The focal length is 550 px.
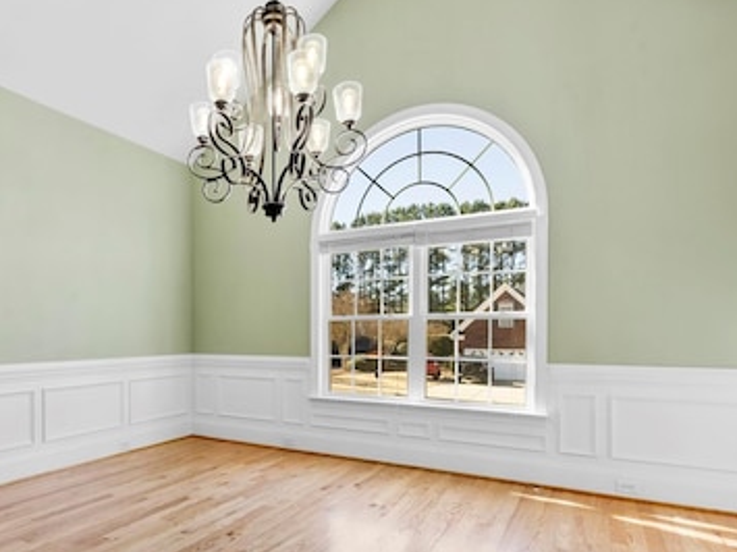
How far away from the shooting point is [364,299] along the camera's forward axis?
497 centimetres

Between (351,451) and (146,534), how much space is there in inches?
88.2

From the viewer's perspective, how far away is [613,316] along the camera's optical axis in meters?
4.12

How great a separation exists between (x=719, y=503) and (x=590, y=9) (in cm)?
336

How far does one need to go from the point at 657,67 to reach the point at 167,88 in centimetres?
366

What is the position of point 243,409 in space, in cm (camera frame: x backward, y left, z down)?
(-513, 123, 131)

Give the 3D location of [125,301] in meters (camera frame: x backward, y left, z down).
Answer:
(-4.67, 2.22, 0.24)

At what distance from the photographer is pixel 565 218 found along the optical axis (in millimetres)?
4302

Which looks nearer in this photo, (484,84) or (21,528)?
(21,528)

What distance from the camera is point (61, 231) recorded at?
410 cm

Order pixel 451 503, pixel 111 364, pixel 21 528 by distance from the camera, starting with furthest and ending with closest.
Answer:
1. pixel 111 364
2. pixel 451 503
3. pixel 21 528

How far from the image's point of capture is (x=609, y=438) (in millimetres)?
4009

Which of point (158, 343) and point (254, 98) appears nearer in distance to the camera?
point (254, 98)

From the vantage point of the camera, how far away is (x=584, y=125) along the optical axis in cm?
432

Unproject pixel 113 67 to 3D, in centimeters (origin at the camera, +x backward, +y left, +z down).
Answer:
(-423, 204, -165)

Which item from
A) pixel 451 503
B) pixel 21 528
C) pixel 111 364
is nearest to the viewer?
pixel 21 528

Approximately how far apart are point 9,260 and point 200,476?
214cm

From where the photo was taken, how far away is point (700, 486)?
12.4ft

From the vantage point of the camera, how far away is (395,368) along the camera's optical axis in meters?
4.80

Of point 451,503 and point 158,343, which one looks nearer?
point 451,503

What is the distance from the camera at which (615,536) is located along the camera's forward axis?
3155 mm

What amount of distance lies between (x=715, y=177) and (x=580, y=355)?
1.35 metres

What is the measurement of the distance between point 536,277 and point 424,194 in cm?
115
